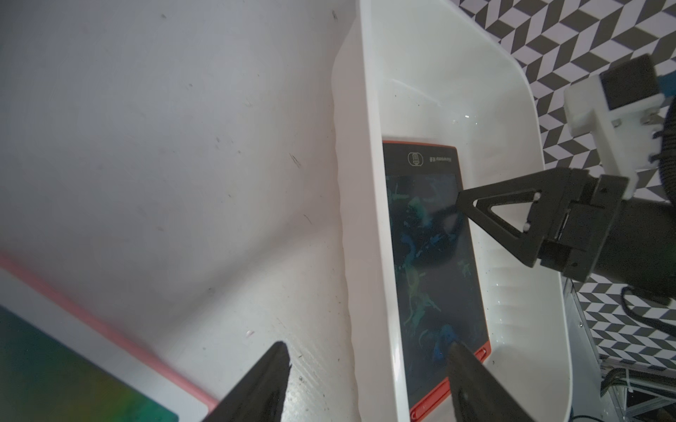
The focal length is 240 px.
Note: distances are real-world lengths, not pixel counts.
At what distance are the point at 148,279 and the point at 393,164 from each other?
6.94 inches

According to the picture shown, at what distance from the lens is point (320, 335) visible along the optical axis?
16.1cm

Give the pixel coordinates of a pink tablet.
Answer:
(72, 366)

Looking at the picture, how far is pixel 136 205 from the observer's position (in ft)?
0.37

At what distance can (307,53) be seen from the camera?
7.09 inches

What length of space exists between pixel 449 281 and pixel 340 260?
111 millimetres

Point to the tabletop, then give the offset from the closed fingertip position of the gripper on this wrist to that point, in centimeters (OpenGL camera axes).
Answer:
[183,182], offset (-9.1, 7.1, -3.0)

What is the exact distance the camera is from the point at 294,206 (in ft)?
0.53

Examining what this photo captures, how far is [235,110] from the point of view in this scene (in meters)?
0.14

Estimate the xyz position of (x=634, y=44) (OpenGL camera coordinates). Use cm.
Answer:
(35.5, 21.5, -29.9)

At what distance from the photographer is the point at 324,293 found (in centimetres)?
16.6

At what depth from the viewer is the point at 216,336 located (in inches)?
4.97

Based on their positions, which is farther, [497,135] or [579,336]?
[579,336]

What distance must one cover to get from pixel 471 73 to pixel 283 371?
285mm

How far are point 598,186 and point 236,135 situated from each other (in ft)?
0.77

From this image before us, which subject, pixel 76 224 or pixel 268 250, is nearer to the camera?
pixel 76 224

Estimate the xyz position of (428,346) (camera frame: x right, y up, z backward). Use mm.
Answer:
(61, -96, -196)

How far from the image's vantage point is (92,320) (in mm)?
101
